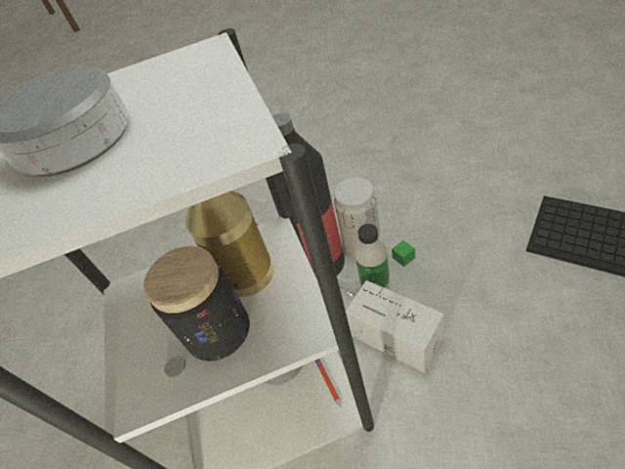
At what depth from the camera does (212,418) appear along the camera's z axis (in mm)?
643

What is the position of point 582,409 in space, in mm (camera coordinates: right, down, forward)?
(348, 226, 569)

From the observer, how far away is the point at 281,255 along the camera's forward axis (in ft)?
1.689

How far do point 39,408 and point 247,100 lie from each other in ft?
0.899

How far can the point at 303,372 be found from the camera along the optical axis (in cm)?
66.3

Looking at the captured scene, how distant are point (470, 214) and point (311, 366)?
406mm

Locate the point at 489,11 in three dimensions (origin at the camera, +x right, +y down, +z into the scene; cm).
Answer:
(52.7, -66.3, 131.3)

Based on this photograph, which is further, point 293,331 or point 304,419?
point 304,419

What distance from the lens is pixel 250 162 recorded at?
25.8cm

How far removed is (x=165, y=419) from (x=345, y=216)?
0.411m

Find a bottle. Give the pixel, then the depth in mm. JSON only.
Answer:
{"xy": [371, 257], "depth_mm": 667}

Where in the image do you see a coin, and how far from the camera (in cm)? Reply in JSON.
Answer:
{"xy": [175, 366], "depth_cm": 44.2}

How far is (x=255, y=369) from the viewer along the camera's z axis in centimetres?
42.6

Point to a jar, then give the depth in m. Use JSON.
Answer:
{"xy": [197, 303], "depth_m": 0.372}

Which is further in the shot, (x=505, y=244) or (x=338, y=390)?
(x=505, y=244)

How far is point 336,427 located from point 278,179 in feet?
1.138

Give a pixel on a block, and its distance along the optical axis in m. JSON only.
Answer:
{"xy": [403, 253], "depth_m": 0.751}

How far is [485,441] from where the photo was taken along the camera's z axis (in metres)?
0.566

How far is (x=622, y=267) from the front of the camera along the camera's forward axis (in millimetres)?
674

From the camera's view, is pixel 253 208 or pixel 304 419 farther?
pixel 253 208

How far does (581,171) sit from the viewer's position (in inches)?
32.82
